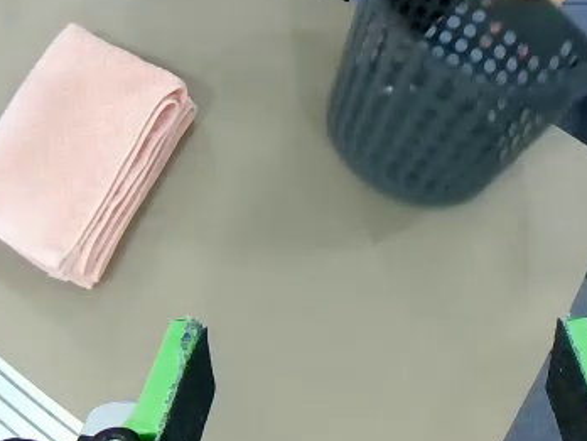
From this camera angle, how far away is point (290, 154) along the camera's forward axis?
27.70 inches

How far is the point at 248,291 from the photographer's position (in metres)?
0.671

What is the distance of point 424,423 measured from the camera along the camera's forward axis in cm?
64.1

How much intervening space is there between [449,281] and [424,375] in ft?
0.363

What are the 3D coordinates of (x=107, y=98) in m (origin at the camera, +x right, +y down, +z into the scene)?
(-0.210, -0.132, 0.654)

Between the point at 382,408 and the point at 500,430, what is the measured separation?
139mm

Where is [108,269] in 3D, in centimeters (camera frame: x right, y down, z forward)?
(-21.1, 5.7, 67.6)

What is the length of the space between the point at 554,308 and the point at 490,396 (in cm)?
12.8

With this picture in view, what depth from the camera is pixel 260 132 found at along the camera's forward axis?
2.325ft

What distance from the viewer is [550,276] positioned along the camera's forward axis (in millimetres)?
675

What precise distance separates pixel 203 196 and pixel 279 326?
16.9 cm

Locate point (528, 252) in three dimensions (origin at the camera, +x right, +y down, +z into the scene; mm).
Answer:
(274, 40, 680)

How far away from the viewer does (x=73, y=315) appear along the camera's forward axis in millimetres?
665

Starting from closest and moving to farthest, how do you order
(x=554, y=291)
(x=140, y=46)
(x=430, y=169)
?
(x=430, y=169) < (x=554, y=291) < (x=140, y=46)

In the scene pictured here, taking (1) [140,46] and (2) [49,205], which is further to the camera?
(1) [140,46]

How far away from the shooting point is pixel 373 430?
2.099ft

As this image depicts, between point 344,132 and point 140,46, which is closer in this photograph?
point 344,132

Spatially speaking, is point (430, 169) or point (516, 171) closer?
point (430, 169)

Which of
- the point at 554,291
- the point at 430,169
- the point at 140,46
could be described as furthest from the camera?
the point at 140,46

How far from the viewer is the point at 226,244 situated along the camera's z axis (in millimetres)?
683

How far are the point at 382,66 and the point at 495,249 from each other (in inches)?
10.80

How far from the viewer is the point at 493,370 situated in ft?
2.142

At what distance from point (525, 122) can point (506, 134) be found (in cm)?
2.1
